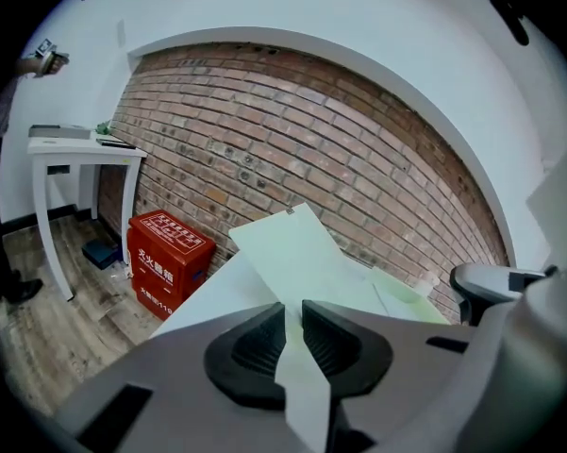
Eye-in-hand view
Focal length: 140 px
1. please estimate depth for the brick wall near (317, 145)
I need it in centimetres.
About 46.9 centimetres.
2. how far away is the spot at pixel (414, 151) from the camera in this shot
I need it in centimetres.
About 41.2 centimetres.
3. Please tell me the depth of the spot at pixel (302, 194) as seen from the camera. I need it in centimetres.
About 51.4 centimetres.
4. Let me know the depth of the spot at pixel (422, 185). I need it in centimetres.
About 43.6 centimetres.
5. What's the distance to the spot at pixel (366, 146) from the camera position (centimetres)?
About 44.4 centimetres.
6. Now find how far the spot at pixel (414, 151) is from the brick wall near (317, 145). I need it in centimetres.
About 41.9 centimetres.
